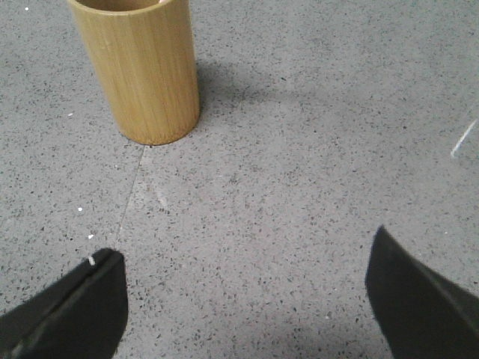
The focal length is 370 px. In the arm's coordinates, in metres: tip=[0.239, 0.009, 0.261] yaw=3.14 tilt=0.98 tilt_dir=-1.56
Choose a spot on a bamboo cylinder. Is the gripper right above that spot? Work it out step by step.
Bamboo cylinder: pixel (137, 40)
Going straight down, the gripper lands at: (252, 356)
Offset right in the picture ≈ -0.069 m
Offset up in the picture ≈ 0.171 m
Picture right, in the arm's axes = (cos(yaw), sin(yaw)) = (cos(3.14), sin(3.14)) = (-1.000, 0.002)
Picture up, in the arm's axes = (-sin(yaw), cos(yaw)) = (-0.002, -1.000)
Move = offset right × picture right + offset up × picture up = -0.069 × (-1.000, 0.002) + 0.171 × (-0.002, -1.000) = (0.069, -0.171) m
Goal = tip + move = (0.239, 0.009) + (0.069, -0.171) = (0.308, -0.162) m
Distance to move = √(0.069² + (-0.171)²) = 0.184 m
Lined up (within 0.02 m)? 0.184 ≥ 0.02, so no
